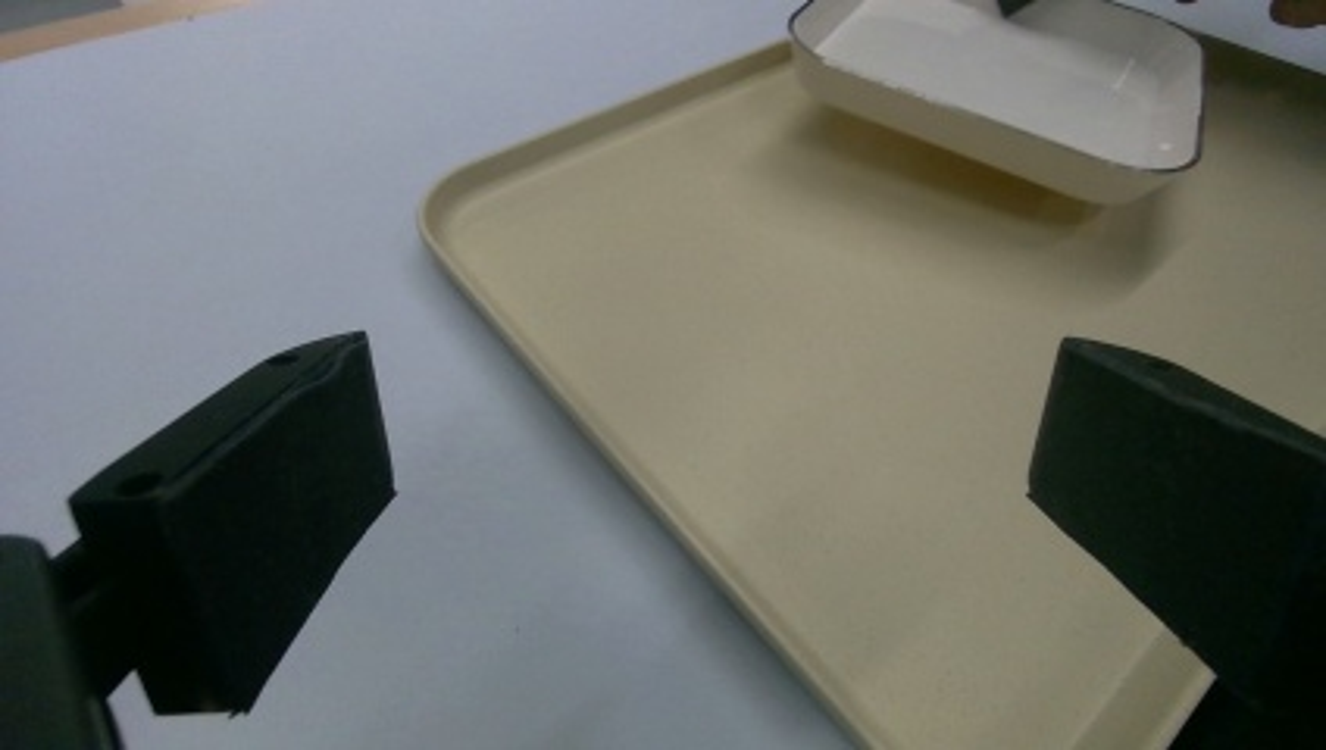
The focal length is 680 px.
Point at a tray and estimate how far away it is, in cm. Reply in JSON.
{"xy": [814, 410], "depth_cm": 20.6}
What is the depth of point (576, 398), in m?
0.206
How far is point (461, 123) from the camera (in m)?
0.305
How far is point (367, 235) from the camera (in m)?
0.255
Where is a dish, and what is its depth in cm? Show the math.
Pixel: (1005, 82)
Opposite edges: (824, 103), (1202, 103)
Size in the image = 1202 - 824 = 378 px
True size ≈ 16.2 cm
Distance = focal length * true size / size in the image = 680 * 16.2 / 378 = 29.1 cm
